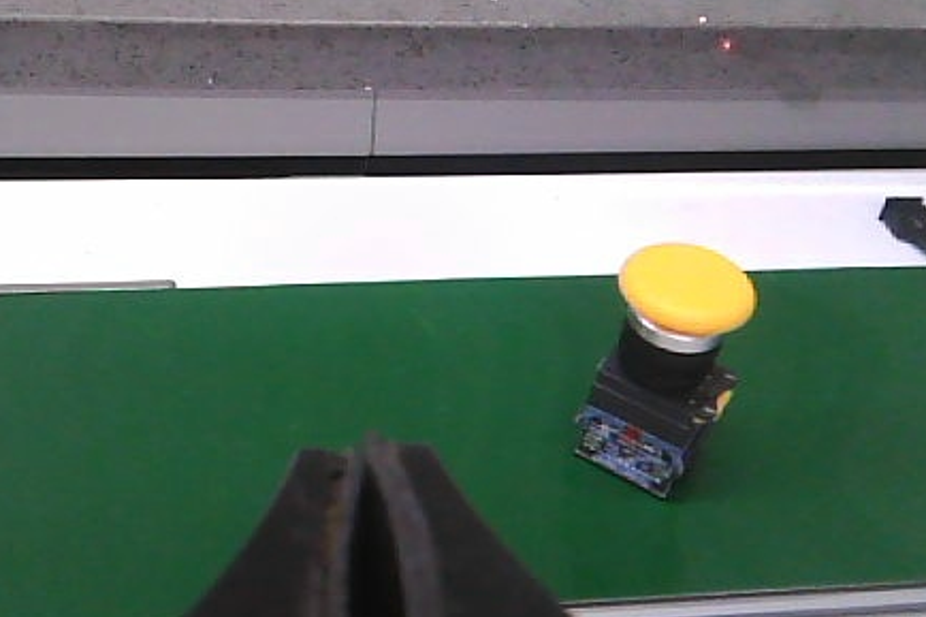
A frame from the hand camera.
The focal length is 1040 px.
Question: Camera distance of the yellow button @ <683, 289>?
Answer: 30.1 centimetres

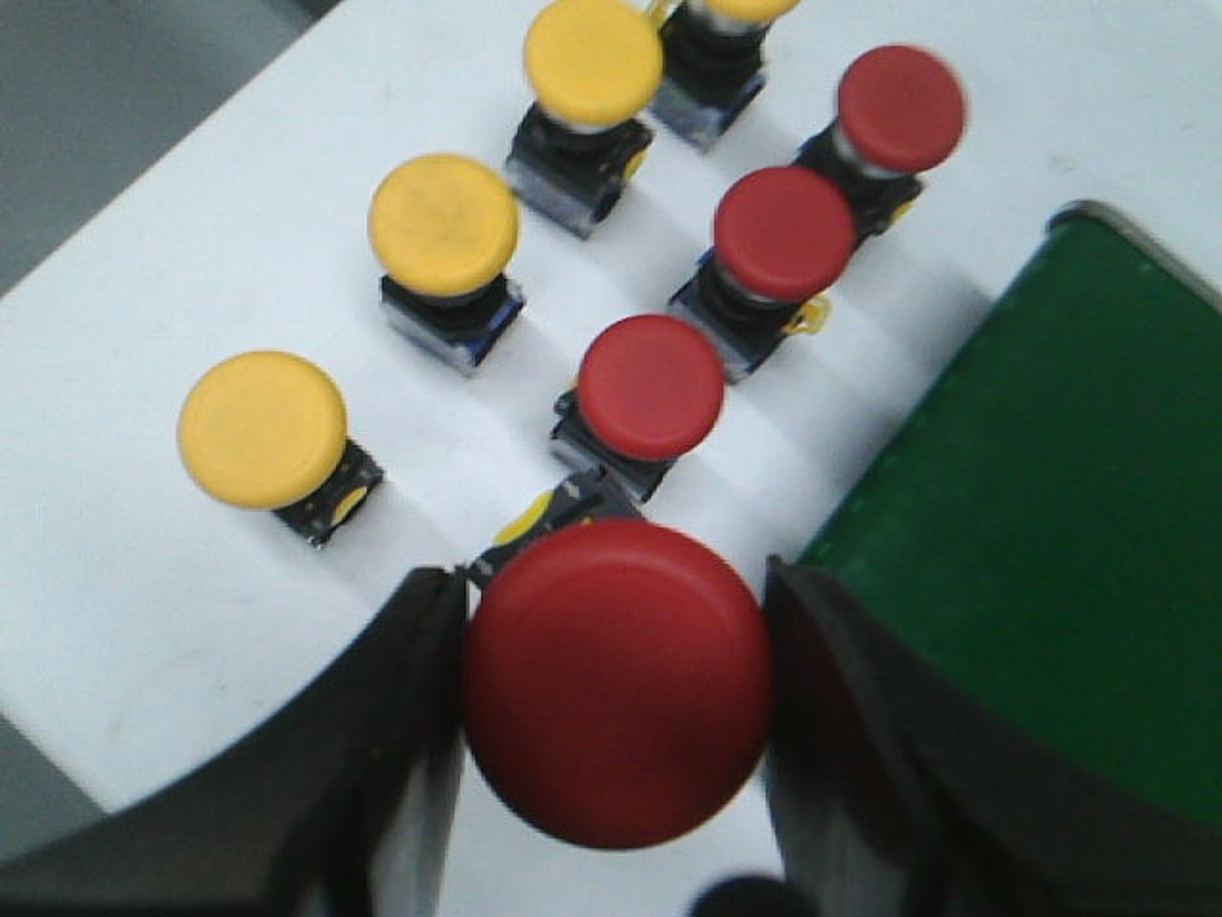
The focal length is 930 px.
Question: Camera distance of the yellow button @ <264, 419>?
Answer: 22.2 centimetres

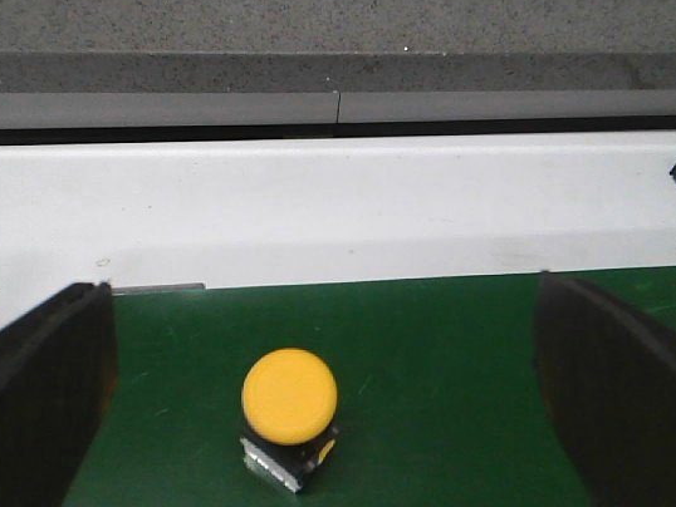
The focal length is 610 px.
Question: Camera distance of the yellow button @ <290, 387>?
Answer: 25.1 centimetres

